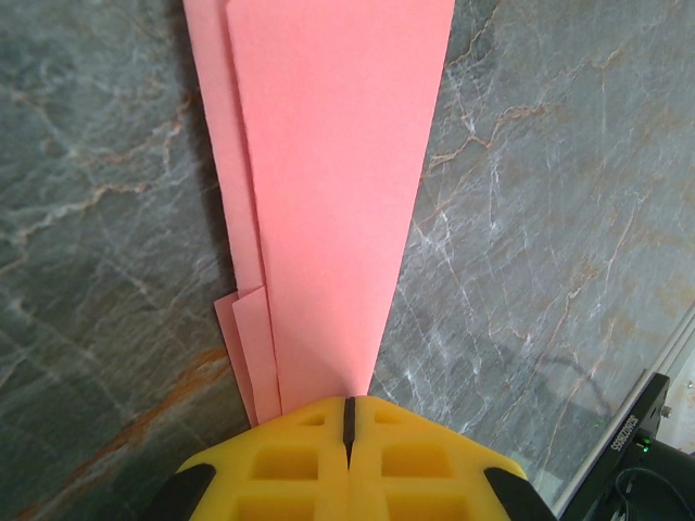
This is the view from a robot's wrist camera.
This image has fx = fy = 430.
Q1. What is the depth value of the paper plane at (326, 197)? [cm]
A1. 7.3 cm

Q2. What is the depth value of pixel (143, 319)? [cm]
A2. 6.1 cm

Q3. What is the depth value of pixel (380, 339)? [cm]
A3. 9.4 cm

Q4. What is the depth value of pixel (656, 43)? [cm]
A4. 17.8 cm

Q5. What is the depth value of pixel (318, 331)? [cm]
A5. 8.0 cm

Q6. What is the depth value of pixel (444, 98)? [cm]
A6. 9.4 cm

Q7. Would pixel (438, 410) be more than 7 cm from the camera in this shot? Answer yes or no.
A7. yes

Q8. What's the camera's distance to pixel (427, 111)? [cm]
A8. 8.7 cm

